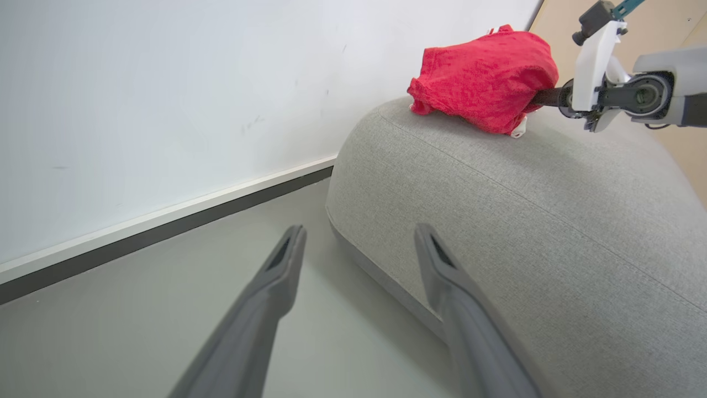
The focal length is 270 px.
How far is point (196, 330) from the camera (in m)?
0.422
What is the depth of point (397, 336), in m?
0.490
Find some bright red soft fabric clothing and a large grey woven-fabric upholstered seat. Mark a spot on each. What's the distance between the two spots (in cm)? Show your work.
Bright red soft fabric clothing: pixel (483, 83), depth ≈ 33.3 cm
Large grey woven-fabric upholstered seat: pixel (525, 220), depth ≈ 30.4 cm
Gap in the image plane ≈ 17.4 cm
Depth gap = 33.3 - 30.4 = 2.9 cm
Straight-line distance = √(gap in the image plane² + depth gap²) = √(17.4² + 2.9²) = 17.6 cm
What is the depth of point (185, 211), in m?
0.529
